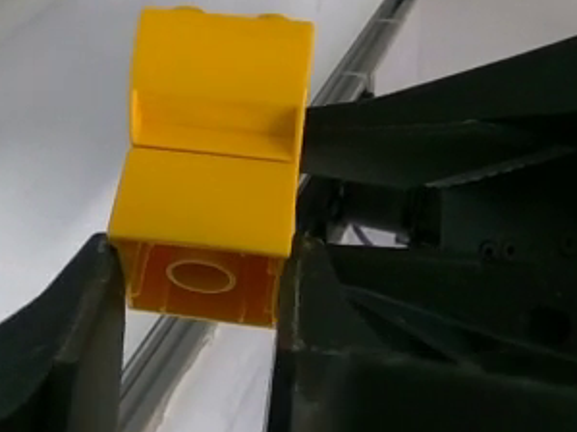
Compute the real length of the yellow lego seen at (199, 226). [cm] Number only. 5.7
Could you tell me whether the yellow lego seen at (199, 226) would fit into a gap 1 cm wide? no
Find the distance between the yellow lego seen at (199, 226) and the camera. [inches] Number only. 5.1
